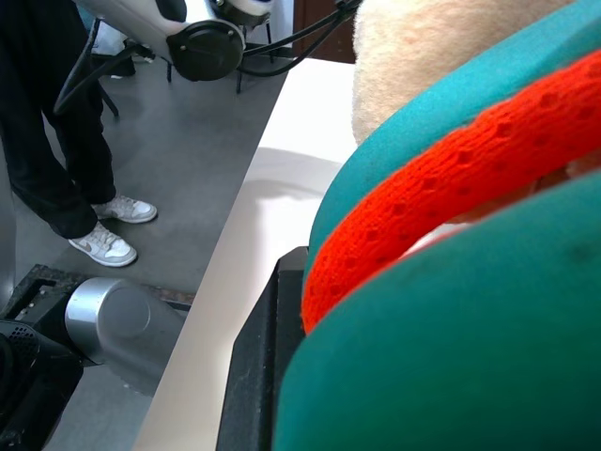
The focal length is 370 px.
The distance between the lens and the spot at <582, 270> is 44 mm.
The distance from the camera to the spot at <19, 128> is 843 mm.
The spot at <94, 225> lies at roughly 1024 mm from the camera.
The camera is separated from the spot at <198, 303> by 321 mm.
The actual distance between the spot at <198, 303> and the spot at <94, 225> is close to 853 mm.
Comparing the spot at <274, 211> and the spot at <173, 422>, the more distant object is the spot at <274, 211>.
The z-distance from the camera to the spot at <106, 287> is 335 mm.
The spot at <19, 128> and the spot at <582, 270> sit about 1071 mm from each other.
